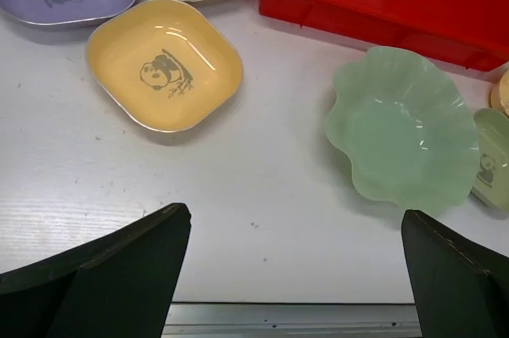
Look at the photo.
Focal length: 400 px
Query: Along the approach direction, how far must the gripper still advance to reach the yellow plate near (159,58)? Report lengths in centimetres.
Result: 30.1 centimetres
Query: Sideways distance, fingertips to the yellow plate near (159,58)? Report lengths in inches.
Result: left by 6.6 inches
